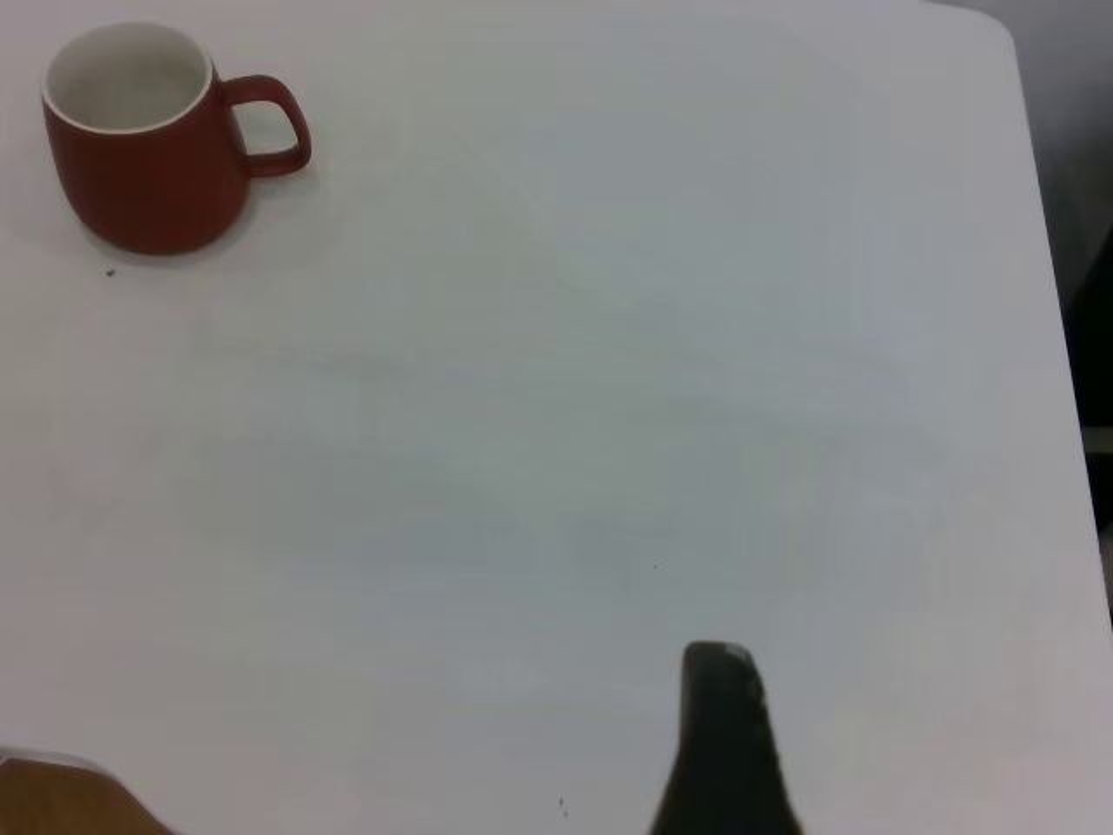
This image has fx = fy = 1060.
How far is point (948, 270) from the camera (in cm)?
60.4
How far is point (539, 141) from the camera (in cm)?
63.2
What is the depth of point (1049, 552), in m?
0.518
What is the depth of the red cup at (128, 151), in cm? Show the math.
Real span ≈ 9.9 cm
Opposite edges: (70, 200), (219, 77)
Span in pixels = √((219 − 70)² + (200 − 77)²) = 193 px
Depth = focal length × real span ÷ span in pixels = 1060 × 9.9 ÷ 193 = 54.4 cm
